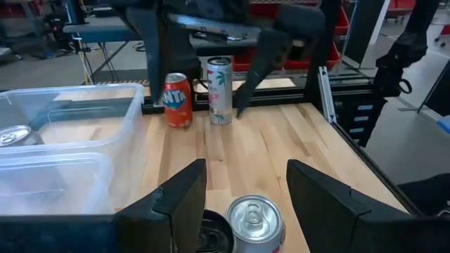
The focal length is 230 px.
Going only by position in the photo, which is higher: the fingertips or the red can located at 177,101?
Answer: The red can located at 177,101
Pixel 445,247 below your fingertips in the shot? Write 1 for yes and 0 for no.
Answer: 1
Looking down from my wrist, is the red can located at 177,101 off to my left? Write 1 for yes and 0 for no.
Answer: 1
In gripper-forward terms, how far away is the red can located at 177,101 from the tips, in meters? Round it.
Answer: About 0.41 m
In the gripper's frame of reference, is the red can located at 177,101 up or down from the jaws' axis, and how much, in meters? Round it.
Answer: Down by 0.06 m
